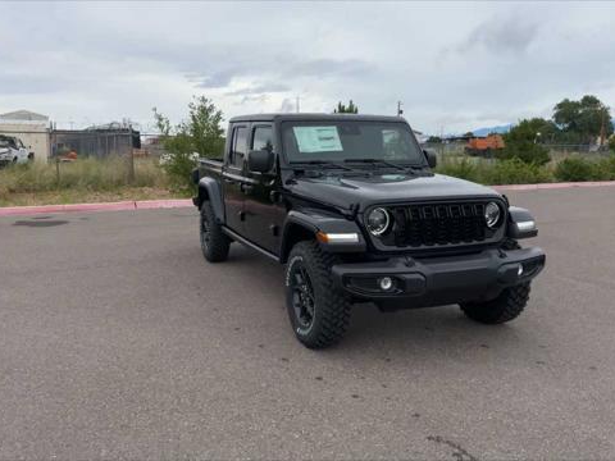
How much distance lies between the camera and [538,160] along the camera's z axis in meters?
24.6

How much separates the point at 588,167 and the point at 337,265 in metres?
20.7

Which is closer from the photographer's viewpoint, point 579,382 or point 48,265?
point 579,382

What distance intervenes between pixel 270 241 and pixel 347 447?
252 centimetres

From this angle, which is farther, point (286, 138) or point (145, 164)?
point (145, 164)

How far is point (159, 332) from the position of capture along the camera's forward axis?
16.0 ft

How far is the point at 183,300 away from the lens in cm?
581

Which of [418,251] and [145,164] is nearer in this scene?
[418,251]

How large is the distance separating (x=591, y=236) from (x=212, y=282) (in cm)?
652

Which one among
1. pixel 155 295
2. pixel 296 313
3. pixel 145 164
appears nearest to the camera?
pixel 296 313

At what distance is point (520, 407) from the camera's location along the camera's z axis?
3.53 metres

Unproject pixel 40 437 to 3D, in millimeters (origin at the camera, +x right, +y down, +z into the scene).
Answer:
(-1409, 1092, 3201)

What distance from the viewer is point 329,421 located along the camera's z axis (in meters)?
3.37

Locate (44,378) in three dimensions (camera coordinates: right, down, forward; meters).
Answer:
(-1.72, 0.97, 3.96)

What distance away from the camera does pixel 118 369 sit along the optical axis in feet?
13.5

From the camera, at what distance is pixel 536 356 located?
171 inches

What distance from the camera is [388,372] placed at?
4077mm

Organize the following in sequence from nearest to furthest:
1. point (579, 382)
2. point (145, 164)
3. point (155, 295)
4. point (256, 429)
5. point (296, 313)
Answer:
point (256, 429), point (579, 382), point (296, 313), point (155, 295), point (145, 164)

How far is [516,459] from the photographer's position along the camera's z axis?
9.75ft

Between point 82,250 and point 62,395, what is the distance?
4.89 metres

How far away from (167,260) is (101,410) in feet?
13.7

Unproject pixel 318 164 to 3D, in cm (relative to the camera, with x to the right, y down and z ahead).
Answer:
(10, -57, 519)

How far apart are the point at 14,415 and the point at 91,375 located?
0.62m
